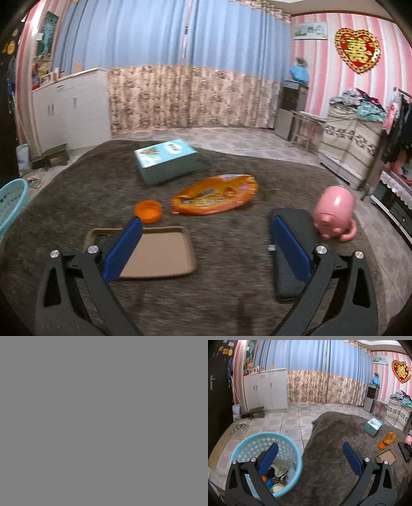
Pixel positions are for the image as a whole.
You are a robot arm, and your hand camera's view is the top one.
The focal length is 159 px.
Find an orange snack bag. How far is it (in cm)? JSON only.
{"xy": [216, 194], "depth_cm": 27.2}
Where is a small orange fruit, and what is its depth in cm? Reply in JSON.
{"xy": [148, 208], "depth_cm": 23.5}
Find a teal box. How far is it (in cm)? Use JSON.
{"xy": [166, 160], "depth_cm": 28.4}
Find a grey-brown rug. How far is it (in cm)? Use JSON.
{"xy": [231, 297], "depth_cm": 13.2}
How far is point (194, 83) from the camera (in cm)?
203.9
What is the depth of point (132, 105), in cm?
192.2
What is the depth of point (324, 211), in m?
0.193
